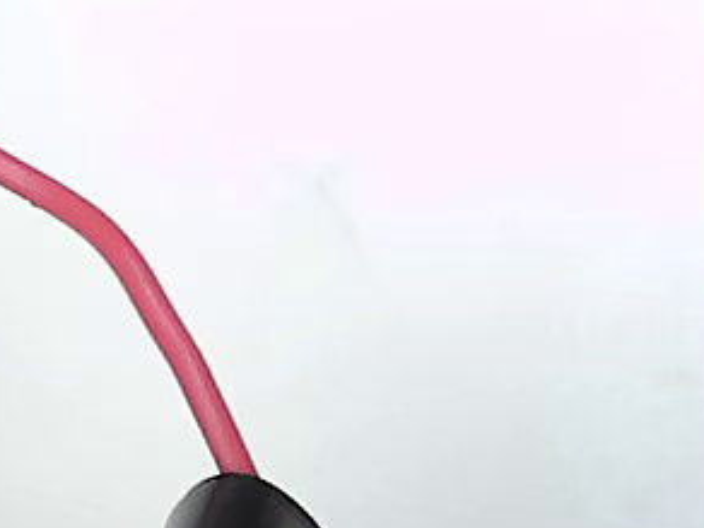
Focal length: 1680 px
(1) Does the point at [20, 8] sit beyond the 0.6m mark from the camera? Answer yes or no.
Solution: no
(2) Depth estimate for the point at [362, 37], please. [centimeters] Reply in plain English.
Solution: From the lens, the point at [362, 37] is about 26.6cm away.
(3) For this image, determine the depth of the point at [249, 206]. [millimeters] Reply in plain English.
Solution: From the viewpoint of this photo, the point at [249, 206] is 256mm away.
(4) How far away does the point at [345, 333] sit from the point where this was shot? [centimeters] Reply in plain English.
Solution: The point at [345, 333] sits 24.7cm from the camera.
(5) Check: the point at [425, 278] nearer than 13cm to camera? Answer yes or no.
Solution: no
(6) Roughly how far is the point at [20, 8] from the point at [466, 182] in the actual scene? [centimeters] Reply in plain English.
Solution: Measured in 3D, the distance from the point at [20, 8] to the point at [466, 182] is 8.0cm.
